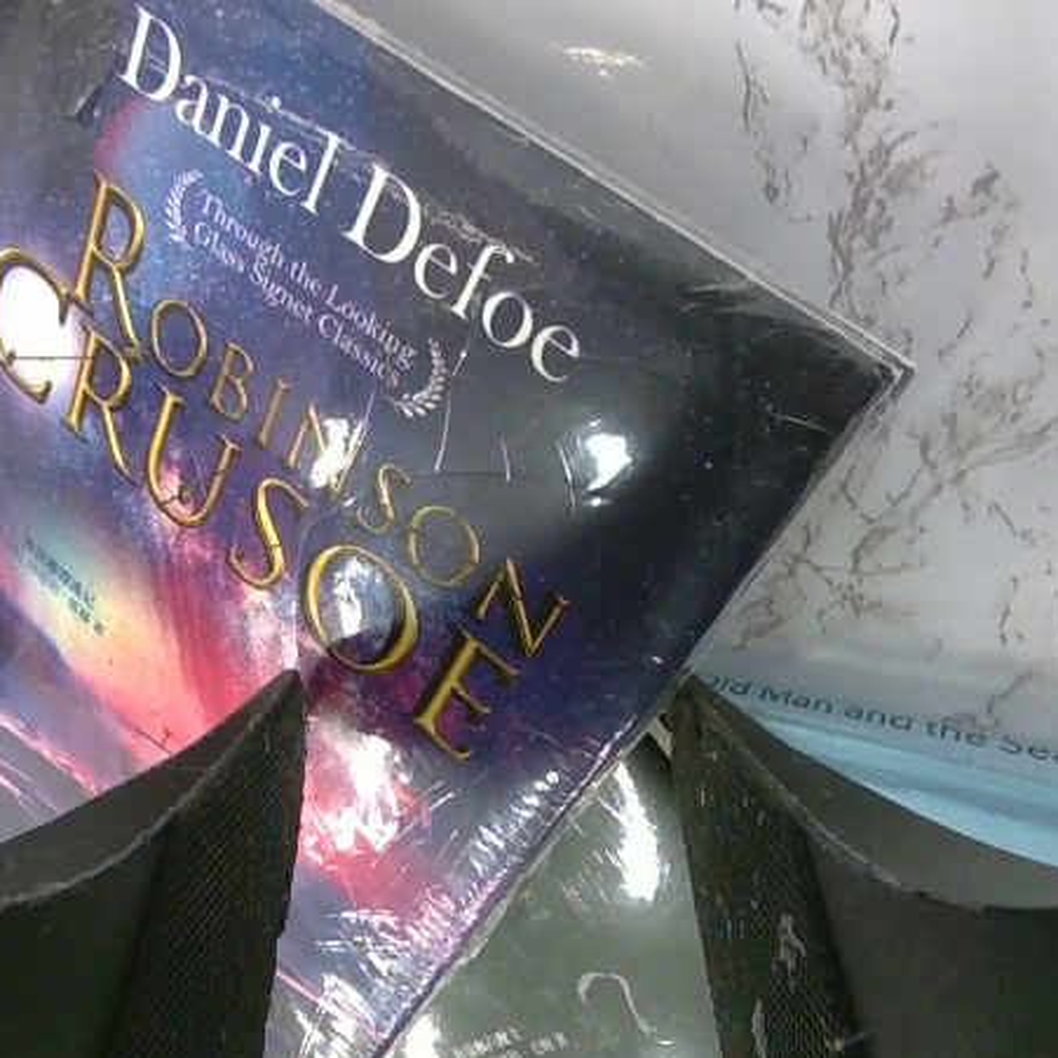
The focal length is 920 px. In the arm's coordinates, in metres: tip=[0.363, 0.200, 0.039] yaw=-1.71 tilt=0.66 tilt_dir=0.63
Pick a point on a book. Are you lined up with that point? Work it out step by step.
Book: pixel (331, 385)
Spot straight below the gripper: (490, 693)
Offset right in the image ≈ -0.019 m
Offset up in the image ≈ 0.050 m
Image right, in the arm's axes = (cos(yaw), sin(yaw)) = (cos(-1.71), sin(-1.71)) = (-0.139, -0.990)
Image up, in the arm's axes = (-sin(yaw), cos(yaw)) = (0.990, -0.139)
Move = offset right × image right + offset up × image up = -0.019 × (-0.139, -0.990) + 0.050 × (0.990, -0.139) = (0.052, 0.012) m
Target = tip + move = (0.363, 0.200) + (0.052, 0.012) = (0.415, 0.212) m
Length of the move = √(0.052² + 0.012²) = 0.053 m
Lined up (within 0.02 m)? 0.053 ≥ 0.02, so no
